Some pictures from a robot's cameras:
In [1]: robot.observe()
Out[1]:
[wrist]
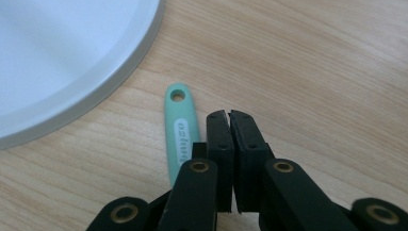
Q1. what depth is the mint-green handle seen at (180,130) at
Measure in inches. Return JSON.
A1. {"answer_in": 4.6}

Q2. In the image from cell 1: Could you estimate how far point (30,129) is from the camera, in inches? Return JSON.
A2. {"answer_in": 4.5}

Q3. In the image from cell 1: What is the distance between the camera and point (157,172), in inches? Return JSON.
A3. {"answer_in": 4.6}

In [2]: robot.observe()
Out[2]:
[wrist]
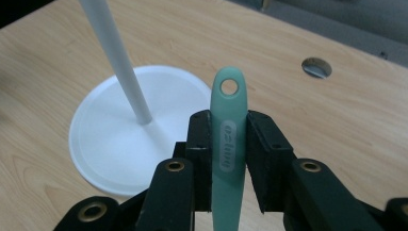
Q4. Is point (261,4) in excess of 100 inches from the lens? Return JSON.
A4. {"answer": false}

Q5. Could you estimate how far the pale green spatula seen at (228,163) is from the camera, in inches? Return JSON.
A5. {"answer_in": 4.3}

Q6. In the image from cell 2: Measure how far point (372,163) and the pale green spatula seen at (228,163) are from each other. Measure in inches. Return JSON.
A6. {"answer_in": 10.8}

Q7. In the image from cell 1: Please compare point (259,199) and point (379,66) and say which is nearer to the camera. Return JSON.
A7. {"answer": "point (259,199)"}

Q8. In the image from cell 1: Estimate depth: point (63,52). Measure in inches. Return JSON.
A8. {"answer_in": 5.1}

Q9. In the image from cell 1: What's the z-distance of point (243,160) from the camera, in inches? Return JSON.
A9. {"answer_in": 2.9}

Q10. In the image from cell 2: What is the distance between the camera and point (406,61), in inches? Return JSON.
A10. {"answer_in": 47.8}

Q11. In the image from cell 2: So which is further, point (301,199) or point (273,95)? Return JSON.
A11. {"answer": "point (273,95)"}

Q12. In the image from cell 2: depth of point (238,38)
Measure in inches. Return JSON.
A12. {"answer_in": 17.0}

